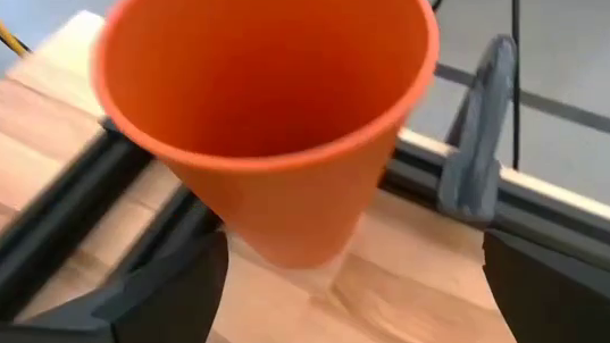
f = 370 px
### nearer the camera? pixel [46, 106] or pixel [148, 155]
It's pixel [148, 155].

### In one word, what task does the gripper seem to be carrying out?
Grasping

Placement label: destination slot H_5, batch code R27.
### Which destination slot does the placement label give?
The destination slot is H_5.

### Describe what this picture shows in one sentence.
A close-up view shows an orange cup between two dark gripper fingers, with black bars, a grey object and a light wooden surface around it.

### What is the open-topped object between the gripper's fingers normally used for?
Holding drinks

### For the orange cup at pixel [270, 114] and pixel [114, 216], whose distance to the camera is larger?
My answer is pixel [114, 216].

